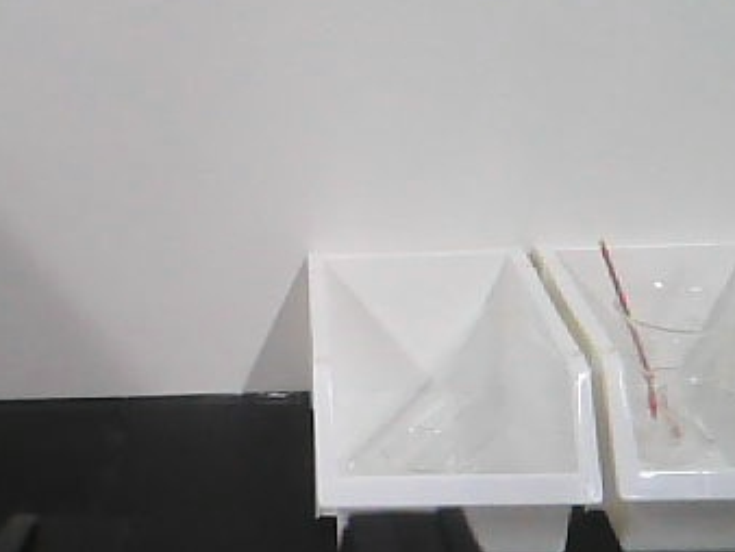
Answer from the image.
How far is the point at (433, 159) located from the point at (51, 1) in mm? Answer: ~283 mm
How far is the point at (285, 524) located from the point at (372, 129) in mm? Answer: ~279 mm
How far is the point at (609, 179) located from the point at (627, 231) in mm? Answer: ~44 mm
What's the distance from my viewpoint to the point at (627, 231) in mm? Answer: I'd estimate 810 mm.
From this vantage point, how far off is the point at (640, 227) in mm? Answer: Approximately 809 mm.
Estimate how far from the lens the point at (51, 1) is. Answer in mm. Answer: Around 707 mm.
